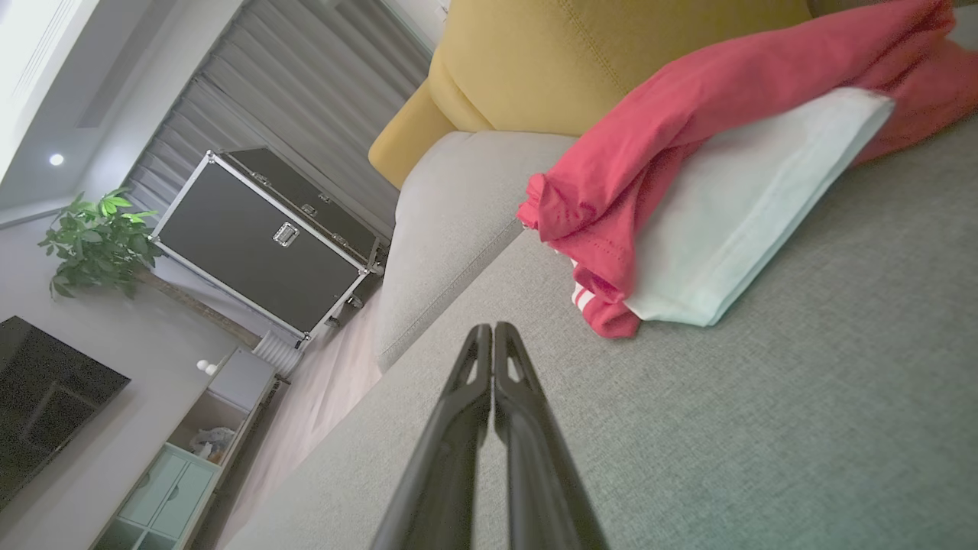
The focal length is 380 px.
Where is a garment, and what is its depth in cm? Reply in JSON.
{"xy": [718, 176], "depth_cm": 18.2}
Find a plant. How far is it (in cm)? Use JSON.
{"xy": [95, 241], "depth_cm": 244.7}
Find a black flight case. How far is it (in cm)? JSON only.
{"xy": [267, 236], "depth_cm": 244.6}
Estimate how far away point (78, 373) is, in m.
2.109
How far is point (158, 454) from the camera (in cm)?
190.8
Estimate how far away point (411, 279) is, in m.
0.712
